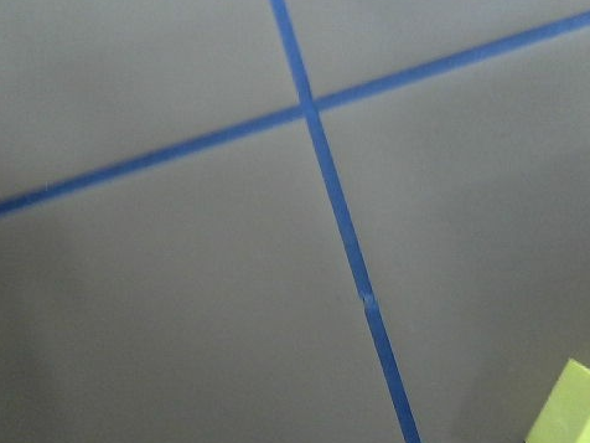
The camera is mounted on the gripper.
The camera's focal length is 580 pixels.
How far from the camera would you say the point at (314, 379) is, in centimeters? 39.3 centimeters
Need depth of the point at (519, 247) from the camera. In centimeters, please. 37.8 centimeters
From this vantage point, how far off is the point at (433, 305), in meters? 0.384 meters
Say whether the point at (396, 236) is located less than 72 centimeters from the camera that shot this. Yep
